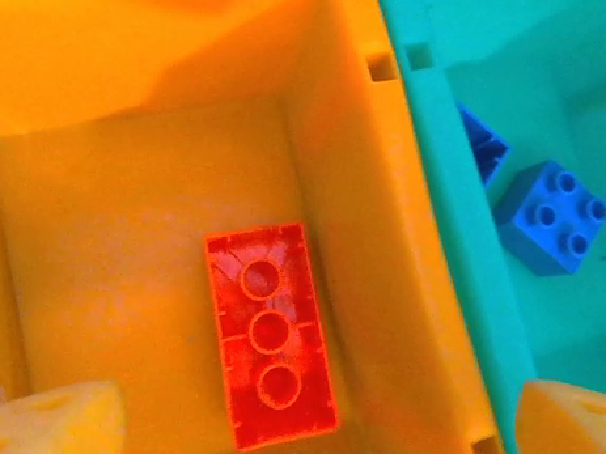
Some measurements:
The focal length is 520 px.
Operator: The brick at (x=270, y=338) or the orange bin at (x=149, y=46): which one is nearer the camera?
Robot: orange bin
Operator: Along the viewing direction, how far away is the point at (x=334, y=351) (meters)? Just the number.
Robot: 0.178
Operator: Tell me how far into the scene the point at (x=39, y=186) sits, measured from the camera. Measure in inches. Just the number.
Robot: 6.6
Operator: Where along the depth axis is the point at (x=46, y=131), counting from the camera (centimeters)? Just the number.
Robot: 17.0
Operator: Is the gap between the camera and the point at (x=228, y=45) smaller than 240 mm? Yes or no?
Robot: yes
